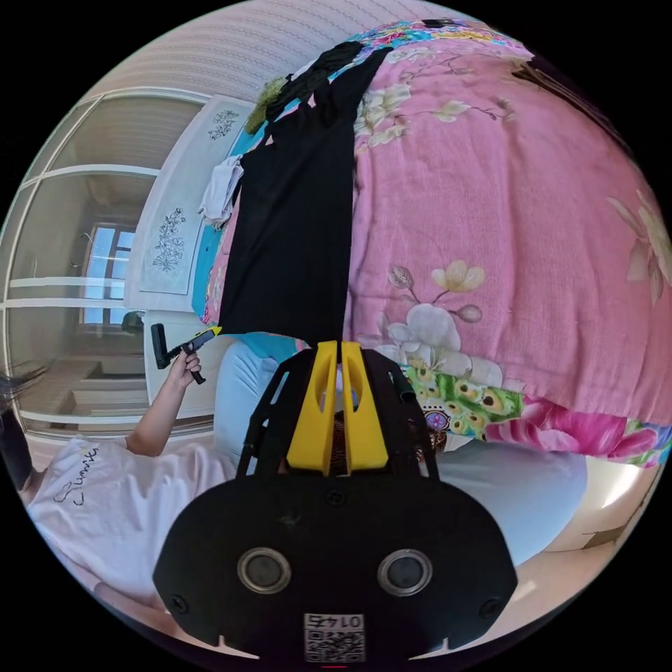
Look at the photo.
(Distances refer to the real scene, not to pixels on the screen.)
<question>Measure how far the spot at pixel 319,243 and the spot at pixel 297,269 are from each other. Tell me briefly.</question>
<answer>About 5.4 cm apart.</answer>
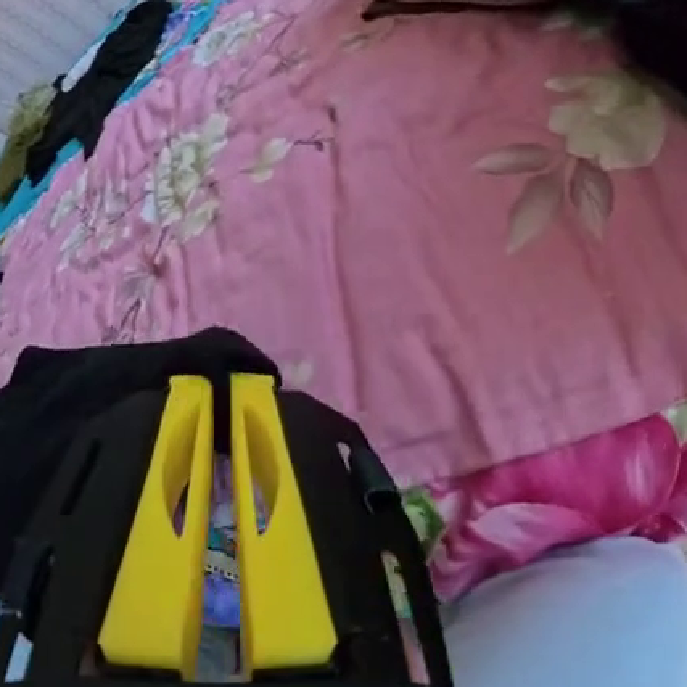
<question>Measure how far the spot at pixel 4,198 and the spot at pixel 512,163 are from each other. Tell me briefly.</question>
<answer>About 140.2 cm apart.</answer>
